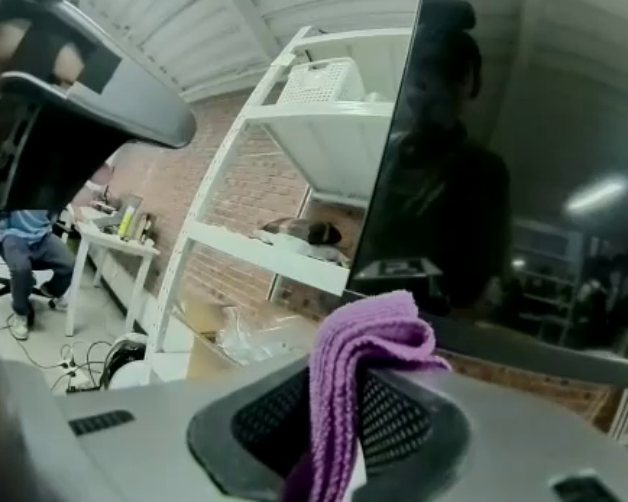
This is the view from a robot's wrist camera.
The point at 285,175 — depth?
1.43 m
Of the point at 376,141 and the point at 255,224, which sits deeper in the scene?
the point at 255,224
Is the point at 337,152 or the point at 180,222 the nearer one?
the point at 337,152
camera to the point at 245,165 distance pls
1.63 m
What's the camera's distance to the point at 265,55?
1.65 m
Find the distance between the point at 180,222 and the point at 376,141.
1.84 m
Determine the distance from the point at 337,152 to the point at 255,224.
0.85 m
